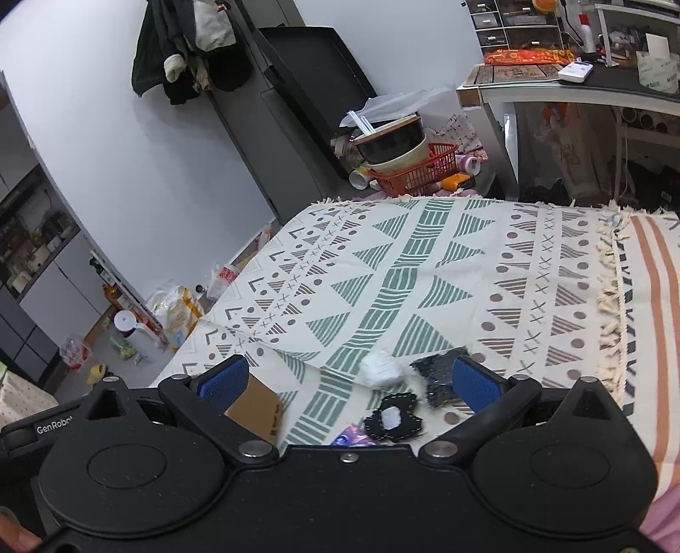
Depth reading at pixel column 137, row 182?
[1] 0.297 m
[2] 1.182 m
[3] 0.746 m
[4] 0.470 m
2
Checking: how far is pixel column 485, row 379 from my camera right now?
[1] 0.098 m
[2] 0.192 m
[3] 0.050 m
1
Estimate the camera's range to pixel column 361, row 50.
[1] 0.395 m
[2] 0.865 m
2
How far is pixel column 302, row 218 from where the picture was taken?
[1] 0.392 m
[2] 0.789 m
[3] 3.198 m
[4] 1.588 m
2
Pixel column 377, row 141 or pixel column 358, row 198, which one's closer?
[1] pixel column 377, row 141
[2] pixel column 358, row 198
1
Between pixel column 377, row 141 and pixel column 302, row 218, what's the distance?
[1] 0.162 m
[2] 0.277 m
2
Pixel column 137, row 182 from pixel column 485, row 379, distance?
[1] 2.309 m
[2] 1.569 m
2
